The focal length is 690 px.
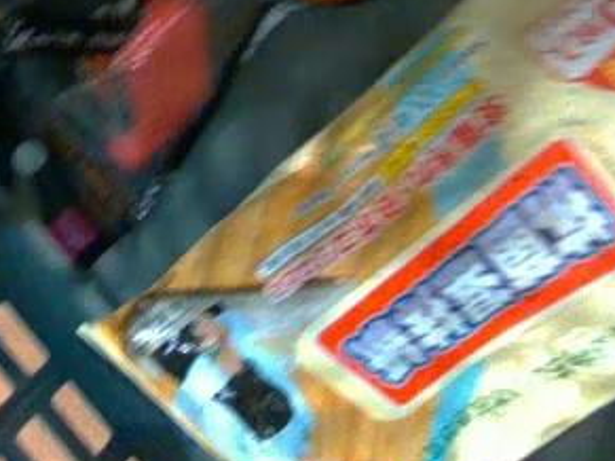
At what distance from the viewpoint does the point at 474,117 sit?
0.185m

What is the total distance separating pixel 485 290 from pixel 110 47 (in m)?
0.126

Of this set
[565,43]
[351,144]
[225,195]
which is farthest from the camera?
[225,195]

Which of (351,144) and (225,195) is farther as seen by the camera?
(225,195)

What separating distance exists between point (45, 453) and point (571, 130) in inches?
6.79

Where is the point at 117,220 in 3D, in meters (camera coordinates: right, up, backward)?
(-0.063, 0.003, -0.223)

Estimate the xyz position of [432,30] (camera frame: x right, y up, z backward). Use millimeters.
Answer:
(34, 56, -200)

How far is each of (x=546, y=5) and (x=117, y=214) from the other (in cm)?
13.8

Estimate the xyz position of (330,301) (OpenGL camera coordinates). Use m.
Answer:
(0.006, -0.020, -0.194)

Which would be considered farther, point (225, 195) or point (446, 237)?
point (225, 195)

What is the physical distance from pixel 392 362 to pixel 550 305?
0.046 m

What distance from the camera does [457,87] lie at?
188 mm

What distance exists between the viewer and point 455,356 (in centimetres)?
20.6

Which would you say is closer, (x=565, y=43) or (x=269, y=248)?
(x=565, y=43)

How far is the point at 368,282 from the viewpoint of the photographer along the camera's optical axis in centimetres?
19.2

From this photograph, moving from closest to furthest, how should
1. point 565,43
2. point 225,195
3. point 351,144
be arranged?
point 565,43 < point 351,144 < point 225,195

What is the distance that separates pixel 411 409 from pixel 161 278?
8.7cm

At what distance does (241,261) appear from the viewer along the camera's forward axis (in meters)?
0.202

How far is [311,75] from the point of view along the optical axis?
8.46 inches

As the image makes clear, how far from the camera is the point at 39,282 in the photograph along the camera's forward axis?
0.225 metres

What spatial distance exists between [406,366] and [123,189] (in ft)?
0.342

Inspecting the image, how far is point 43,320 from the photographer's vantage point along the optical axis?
0.736 feet

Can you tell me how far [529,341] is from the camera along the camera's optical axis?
0.668 feet
